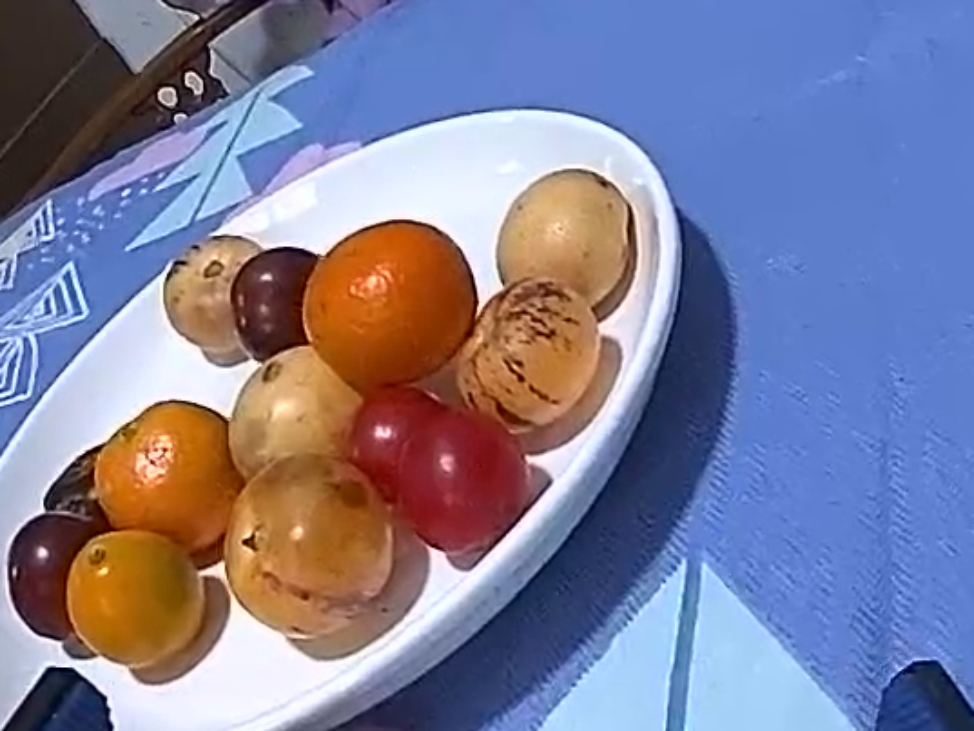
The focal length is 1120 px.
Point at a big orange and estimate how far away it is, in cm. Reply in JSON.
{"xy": [385, 302], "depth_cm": 28.0}
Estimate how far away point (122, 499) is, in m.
0.307
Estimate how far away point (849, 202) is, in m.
0.307
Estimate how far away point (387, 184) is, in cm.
40.2
